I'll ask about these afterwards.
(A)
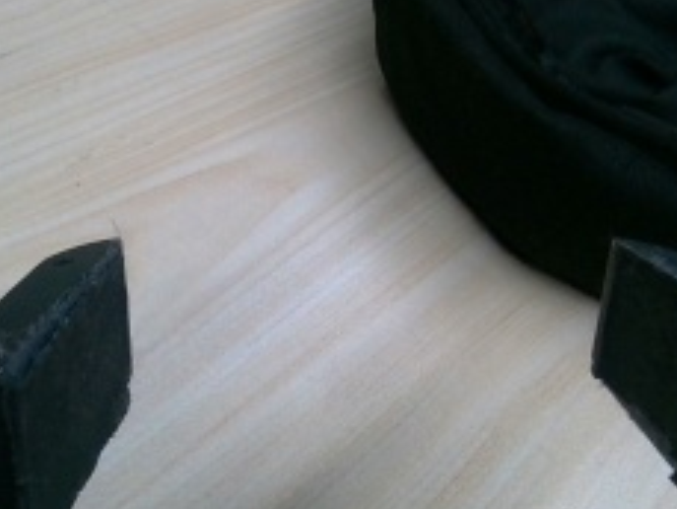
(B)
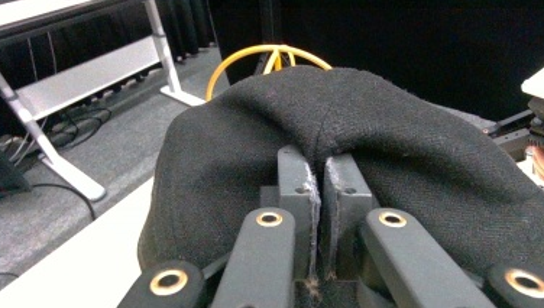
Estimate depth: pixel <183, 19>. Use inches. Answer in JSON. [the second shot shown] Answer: {"value_in": 89.1}
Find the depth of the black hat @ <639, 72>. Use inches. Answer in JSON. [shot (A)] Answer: {"value_in": 8.0}
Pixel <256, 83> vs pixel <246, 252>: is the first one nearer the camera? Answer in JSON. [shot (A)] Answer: {"value": false}
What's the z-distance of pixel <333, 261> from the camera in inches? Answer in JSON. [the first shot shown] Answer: {"value_in": 7.5}
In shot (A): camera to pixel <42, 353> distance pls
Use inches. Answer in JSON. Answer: {"value_in": 2.6}
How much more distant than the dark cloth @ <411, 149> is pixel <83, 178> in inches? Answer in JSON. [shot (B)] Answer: {"value_in": 51.9}
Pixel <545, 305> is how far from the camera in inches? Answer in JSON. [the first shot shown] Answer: {"value_in": 7.6}
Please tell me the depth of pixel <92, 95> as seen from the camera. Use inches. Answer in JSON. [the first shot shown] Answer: {"value_in": 8.4}
